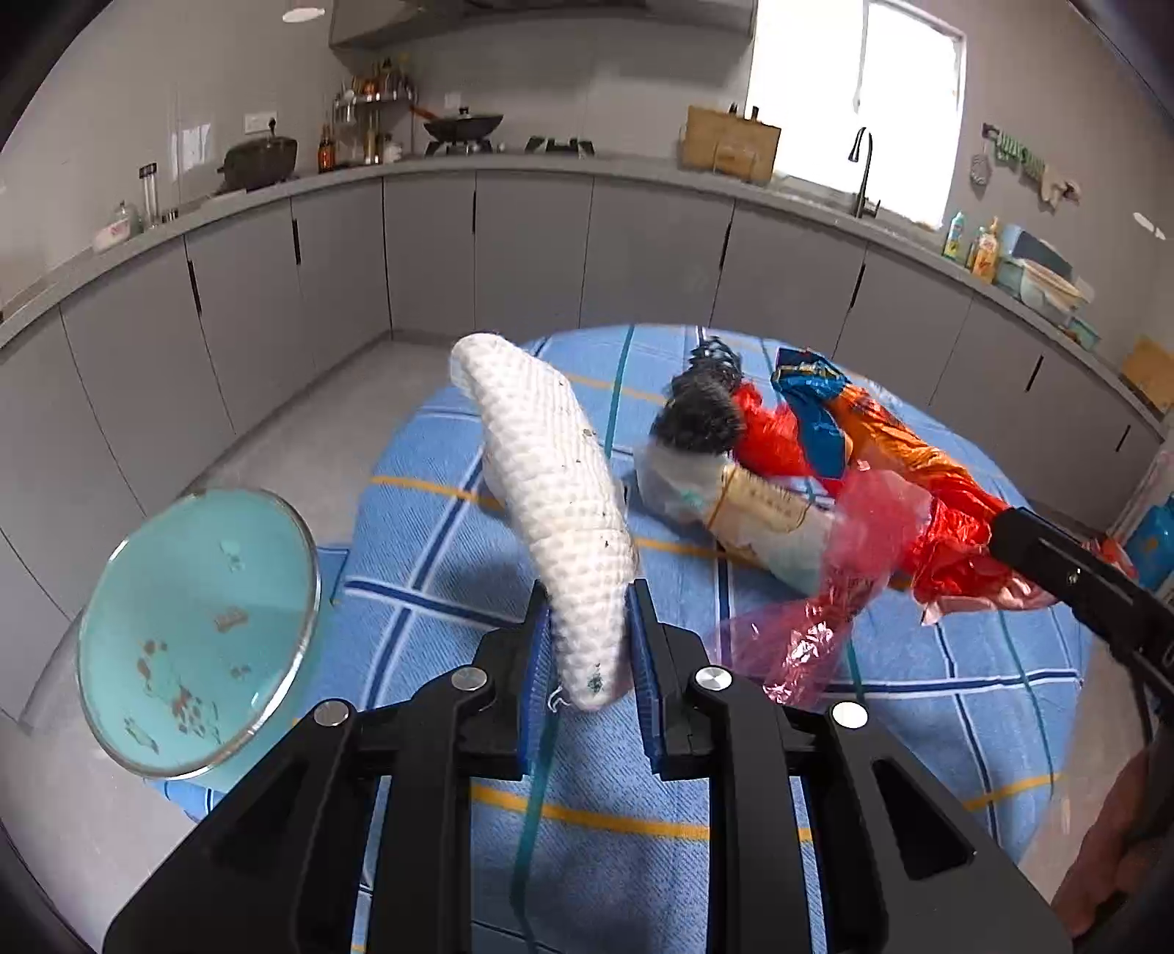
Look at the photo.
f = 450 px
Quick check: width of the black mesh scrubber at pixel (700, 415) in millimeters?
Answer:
approximately 42 millimeters
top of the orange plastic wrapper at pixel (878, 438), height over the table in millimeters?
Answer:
approximately 120 millimeters
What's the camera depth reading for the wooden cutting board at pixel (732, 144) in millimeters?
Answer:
approximately 1284 millimeters
